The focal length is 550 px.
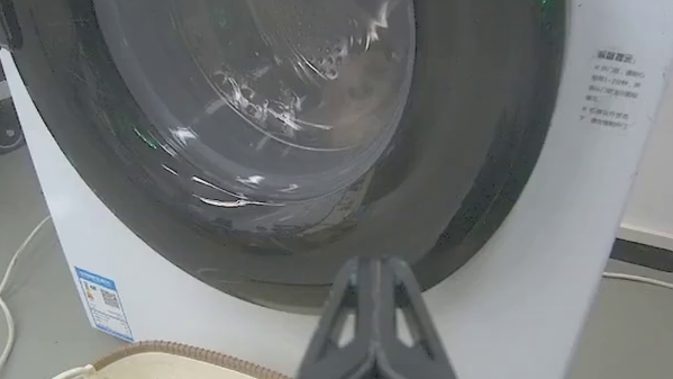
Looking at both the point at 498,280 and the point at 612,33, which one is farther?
the point at 498,280

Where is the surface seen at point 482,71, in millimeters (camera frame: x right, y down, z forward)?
(87, -70, 333)

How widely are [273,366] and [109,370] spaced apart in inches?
6.92

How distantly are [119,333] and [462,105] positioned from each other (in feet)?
2.016

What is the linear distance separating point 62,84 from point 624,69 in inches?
18.71

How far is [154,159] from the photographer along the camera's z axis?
1.771 ft

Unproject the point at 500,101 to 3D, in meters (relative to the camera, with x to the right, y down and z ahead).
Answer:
(0.098, -0.052, 0.332)

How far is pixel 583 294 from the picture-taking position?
41.0cm

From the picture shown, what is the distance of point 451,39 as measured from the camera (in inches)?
13.46

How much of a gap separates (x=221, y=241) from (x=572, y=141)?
31.4cm

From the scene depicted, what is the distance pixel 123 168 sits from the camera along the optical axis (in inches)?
21.48

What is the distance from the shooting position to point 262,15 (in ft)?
1.569

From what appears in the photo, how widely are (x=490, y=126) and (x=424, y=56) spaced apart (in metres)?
0.063

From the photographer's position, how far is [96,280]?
71.8 centimetres

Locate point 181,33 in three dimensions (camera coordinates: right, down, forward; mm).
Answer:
(-142, -142, 524)

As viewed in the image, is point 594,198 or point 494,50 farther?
point 594,198

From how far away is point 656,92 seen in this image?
0.329 meters

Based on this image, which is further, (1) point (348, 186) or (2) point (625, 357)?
(2) point (625, 357)

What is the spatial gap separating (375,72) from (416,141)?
0.084 meters

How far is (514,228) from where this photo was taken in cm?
41.4

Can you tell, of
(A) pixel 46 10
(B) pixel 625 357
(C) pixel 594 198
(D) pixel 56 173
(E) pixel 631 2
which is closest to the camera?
(E) pixel 631 2

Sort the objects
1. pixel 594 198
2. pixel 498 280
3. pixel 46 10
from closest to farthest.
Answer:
pixel 594 198
pixel 498 280
pixel 46 10

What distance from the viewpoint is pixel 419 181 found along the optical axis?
39.0 cm
